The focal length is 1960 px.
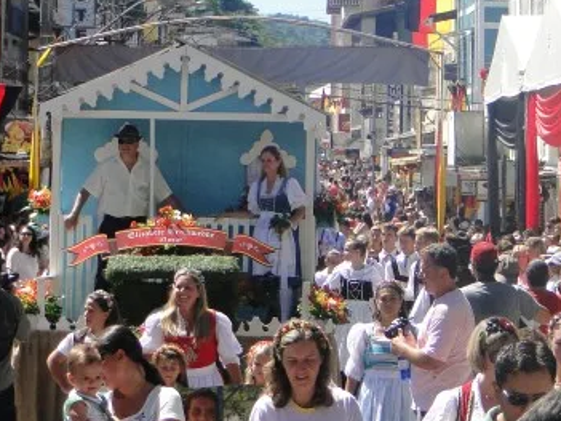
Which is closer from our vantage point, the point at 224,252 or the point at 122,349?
the point at 122,349

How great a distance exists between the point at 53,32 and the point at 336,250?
33.2 metres

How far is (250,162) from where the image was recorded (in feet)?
61.7

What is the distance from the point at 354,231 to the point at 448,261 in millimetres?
15324

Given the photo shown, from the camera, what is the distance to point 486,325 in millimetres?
7934

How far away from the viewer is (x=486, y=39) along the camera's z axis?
2390 inches

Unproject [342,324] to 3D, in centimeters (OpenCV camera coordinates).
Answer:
(53, 97, 1671)

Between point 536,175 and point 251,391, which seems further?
point 536,175

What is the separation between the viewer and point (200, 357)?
463 inches

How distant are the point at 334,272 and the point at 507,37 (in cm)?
746

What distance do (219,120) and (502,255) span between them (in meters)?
3.52

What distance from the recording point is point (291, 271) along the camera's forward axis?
17666 mm

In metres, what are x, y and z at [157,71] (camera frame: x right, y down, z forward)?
(-1.14, -1.29, 18.22)

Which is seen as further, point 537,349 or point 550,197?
point 550,197

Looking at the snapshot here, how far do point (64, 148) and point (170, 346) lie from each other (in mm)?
8833

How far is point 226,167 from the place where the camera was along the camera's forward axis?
63.3 ft

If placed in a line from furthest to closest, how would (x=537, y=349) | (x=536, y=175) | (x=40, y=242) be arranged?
(x=536, y=175)
(x=40, y=242)
(x=537, y=349)

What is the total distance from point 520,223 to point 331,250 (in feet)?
23.5

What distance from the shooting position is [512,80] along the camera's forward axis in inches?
1004

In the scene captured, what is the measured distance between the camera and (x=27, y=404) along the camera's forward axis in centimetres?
1554

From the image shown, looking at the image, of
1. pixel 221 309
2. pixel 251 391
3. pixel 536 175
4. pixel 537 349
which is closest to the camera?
pixel 537 349

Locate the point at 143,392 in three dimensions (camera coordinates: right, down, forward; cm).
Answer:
(-61, 81, 865)

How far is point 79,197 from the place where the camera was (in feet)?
58.8
